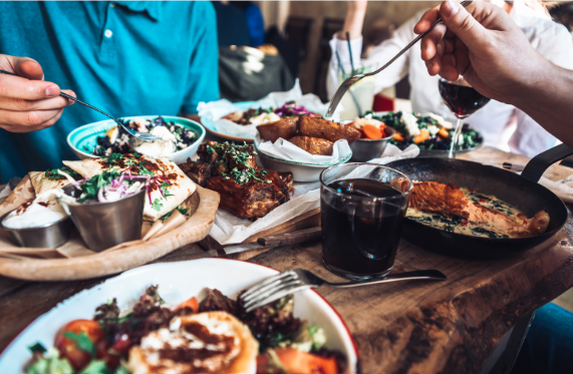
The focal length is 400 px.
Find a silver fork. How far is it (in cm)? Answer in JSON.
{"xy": [313, 281], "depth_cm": 32.2}
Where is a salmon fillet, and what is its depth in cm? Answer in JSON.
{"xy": [471, 210], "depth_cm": 44.1}
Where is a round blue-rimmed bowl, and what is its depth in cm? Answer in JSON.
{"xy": [99, 128], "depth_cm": 60.8}
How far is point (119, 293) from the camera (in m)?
0.313
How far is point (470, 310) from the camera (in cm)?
34.8
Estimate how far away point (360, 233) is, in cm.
35.7
